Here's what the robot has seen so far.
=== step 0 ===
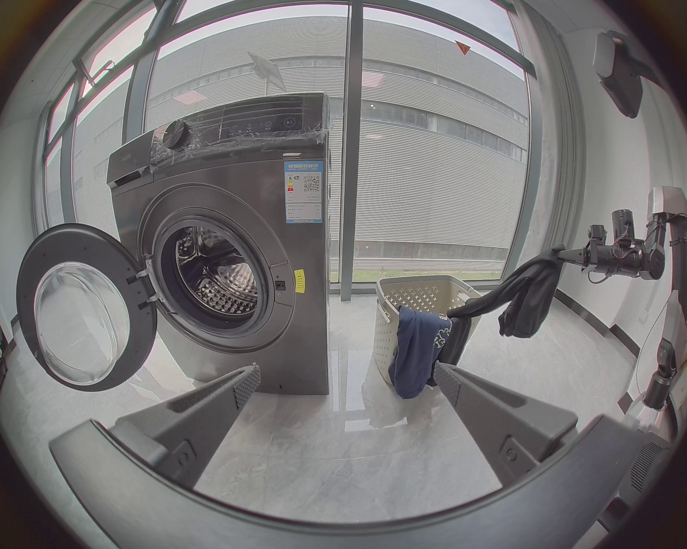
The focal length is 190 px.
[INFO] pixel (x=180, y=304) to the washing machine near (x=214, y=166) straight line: 39.2 cm
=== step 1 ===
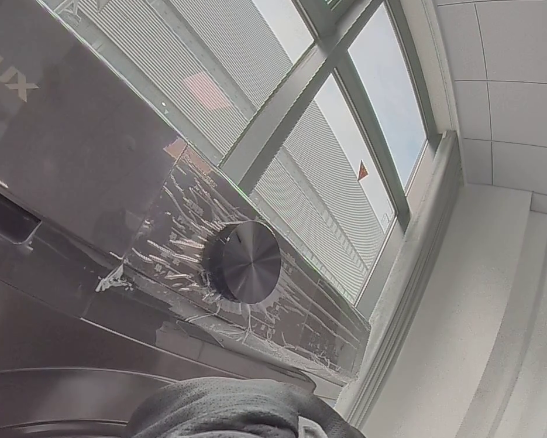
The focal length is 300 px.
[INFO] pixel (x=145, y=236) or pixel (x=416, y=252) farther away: Pixel (x=416, y=252)
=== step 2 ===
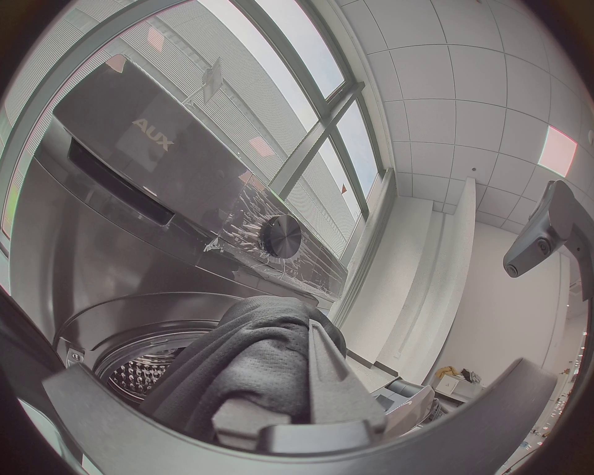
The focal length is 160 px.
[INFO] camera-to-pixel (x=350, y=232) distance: 207.0 cm
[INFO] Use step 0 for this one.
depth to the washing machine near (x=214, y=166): 26.9 cm
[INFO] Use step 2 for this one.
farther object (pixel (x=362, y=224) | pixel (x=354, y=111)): Pixel (x=362, y=224)
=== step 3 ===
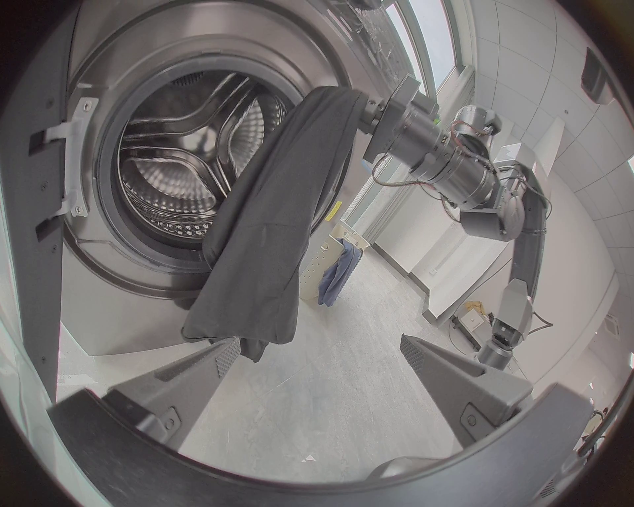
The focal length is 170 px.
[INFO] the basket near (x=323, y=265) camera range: 72.0 cm
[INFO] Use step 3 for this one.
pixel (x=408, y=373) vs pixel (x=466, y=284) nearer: Pixel (x=408, y=373)
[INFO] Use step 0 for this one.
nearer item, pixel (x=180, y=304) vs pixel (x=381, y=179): Pixel (x=180, y=304)
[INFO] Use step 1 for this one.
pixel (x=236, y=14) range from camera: 106.2 cm
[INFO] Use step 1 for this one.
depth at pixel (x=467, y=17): 152.1 cm
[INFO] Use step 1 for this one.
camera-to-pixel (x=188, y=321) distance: 19.5 cm
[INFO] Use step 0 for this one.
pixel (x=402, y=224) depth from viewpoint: 114.8 cm
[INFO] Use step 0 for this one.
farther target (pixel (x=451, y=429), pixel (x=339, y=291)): Pixel (x=339, y=291)
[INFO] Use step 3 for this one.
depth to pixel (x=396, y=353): 86.6 cm
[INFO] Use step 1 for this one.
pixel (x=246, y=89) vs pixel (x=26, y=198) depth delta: 105.8 cm
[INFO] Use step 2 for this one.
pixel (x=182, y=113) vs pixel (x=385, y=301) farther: Pixel (x=385, y=301)
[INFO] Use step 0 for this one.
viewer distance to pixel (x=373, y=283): 129.4 cm
